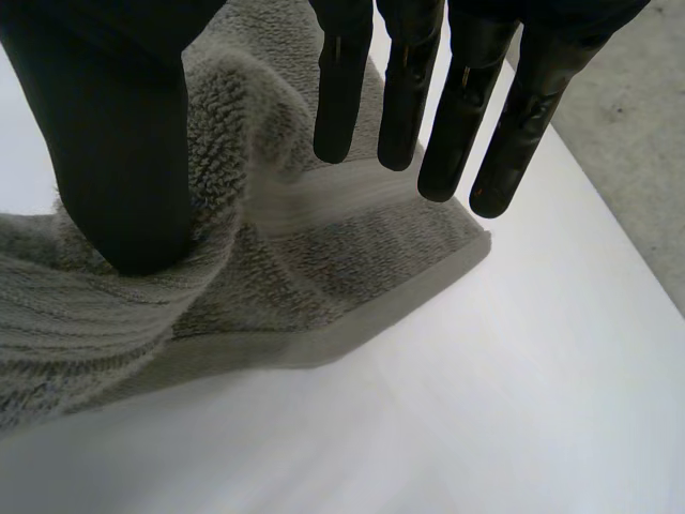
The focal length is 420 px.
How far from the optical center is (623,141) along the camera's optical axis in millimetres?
568

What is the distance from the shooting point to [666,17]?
0.507m

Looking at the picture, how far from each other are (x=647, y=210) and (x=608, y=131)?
12.1cm

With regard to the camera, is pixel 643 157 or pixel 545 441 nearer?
pixel 545 441

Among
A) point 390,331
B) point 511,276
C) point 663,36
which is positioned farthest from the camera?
point 663,36

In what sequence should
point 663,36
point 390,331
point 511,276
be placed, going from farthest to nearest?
1. point 663,36
2. point 511,276
3. point 390,331

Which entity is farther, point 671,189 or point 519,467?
point 671,189

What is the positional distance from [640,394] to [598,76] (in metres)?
0.418

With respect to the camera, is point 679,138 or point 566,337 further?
point 679,138

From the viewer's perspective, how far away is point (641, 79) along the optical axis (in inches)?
21.16

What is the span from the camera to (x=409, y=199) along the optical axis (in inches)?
11.71

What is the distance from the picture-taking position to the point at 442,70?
1.515ft

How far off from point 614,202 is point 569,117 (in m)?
0.138

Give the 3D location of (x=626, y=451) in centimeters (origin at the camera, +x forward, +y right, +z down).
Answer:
(33.2, 22.9, 15.7)

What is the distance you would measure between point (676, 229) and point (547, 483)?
0.467 metres

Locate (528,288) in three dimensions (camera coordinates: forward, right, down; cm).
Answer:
(35.6, 16.0, 3.0)

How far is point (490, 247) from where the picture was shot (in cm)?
33.6

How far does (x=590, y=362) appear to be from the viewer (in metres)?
0.362

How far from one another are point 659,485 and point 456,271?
0.822ft

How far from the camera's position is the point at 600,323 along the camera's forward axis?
16.18 inches

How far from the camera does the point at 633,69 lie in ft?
1.772

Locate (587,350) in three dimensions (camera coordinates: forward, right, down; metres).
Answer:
(0.368, 0.219, 0.086)

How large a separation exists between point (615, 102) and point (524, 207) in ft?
0.909
